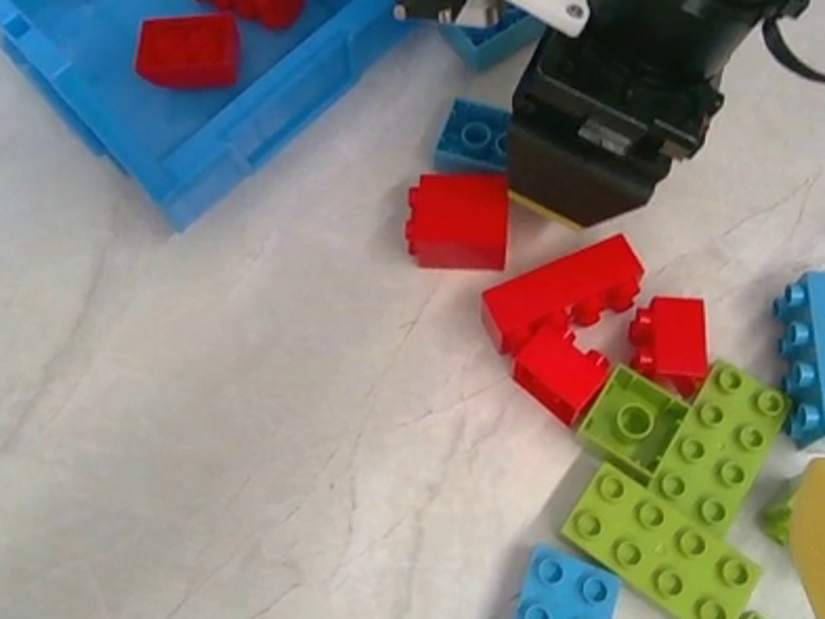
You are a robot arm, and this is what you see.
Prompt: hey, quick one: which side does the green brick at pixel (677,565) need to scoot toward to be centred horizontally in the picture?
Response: Left

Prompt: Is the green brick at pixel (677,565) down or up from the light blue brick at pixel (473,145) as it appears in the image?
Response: Down

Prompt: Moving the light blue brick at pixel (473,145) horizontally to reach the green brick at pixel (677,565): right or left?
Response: Right

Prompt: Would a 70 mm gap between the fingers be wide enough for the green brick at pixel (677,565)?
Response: Yes

